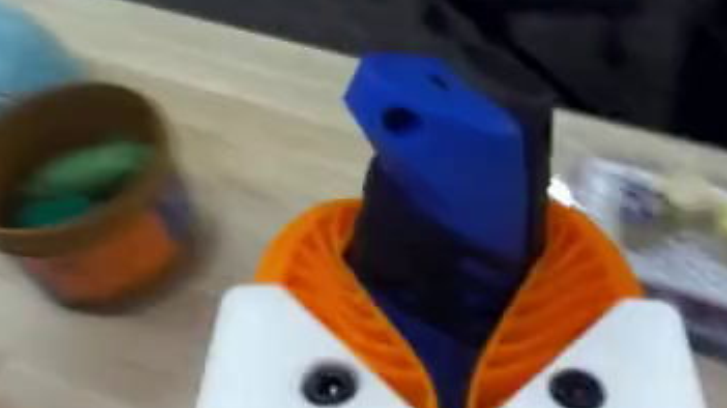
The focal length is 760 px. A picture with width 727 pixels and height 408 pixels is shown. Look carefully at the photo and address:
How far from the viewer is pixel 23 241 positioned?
46.5cm

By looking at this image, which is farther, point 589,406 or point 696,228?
point 696,228

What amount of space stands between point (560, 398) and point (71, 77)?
1.939 feet

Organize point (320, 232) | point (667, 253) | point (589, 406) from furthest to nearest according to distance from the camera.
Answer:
point (667, 253)
point (320, 232)
point (589, 406)

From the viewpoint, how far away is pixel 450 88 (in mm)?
142

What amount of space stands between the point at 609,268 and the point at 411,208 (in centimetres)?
3.9

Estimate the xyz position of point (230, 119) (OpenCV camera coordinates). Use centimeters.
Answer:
(-11.1, -7.2, 65.5)

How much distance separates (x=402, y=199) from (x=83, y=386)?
41.6 centimetres

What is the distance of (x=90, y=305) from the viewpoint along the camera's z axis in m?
0.54

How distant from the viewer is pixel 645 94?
1638 millimetres

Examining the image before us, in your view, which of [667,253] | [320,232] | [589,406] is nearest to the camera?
[589,406]

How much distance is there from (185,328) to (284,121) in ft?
0.67

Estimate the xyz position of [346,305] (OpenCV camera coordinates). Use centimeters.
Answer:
(-0.3, 1.7, 13.1)

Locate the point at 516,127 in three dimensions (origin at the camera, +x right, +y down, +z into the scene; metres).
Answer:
(0.028, -0.014, 0.134)

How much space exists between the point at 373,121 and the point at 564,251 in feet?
0.14

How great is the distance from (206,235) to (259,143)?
10.0cm

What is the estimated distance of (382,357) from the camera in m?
0.12

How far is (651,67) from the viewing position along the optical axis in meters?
1.69

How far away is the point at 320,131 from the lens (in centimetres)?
63.8

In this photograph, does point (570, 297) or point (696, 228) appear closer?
point (570, 297)

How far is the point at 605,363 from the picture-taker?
0.11m

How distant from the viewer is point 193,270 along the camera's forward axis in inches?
21.77

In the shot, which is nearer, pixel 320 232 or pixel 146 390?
pixel 320 232
